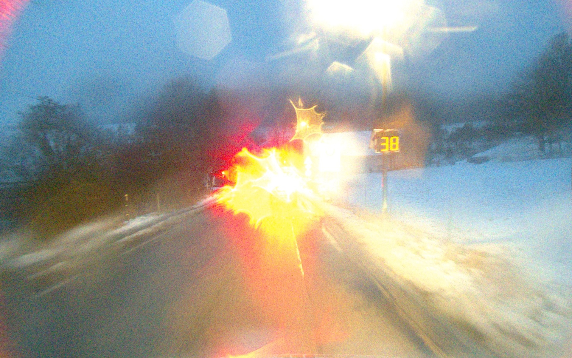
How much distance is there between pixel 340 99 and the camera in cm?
2849

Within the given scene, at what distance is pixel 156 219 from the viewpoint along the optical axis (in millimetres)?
22930

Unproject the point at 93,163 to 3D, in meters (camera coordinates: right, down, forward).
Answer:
(-7.31, -0.43, 17.79)

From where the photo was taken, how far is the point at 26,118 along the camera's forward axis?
51.8 feet

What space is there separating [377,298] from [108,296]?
3.75 m

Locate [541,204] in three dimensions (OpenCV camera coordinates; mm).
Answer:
(10313, 1107, 19772)

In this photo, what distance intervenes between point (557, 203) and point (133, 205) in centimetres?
1855

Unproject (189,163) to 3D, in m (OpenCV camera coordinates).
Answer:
(-6.25, -0.75, 29.57)

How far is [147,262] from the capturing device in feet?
31.6

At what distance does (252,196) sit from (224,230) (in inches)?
433

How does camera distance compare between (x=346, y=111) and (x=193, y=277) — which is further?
(x=346, y=111)

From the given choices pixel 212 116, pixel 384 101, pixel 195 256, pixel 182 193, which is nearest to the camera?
pixel 195 256

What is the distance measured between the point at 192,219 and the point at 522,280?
15.4 m

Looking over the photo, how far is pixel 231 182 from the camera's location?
79.9m

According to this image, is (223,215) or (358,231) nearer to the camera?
(358,231)

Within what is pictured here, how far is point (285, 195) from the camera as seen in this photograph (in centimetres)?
2583

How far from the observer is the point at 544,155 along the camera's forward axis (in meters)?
69.8

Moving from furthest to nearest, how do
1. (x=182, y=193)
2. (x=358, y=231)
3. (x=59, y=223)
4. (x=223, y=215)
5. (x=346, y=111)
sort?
(x=182, y=193), (x=346, y=111), (x=223, y=215), (x=59, y=223), (x=358, y=231)

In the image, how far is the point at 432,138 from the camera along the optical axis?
12.3 metres

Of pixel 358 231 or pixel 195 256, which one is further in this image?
pixel 358 231

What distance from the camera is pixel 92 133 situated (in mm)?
15801

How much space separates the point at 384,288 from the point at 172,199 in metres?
23.7

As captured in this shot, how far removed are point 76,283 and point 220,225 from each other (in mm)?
8667
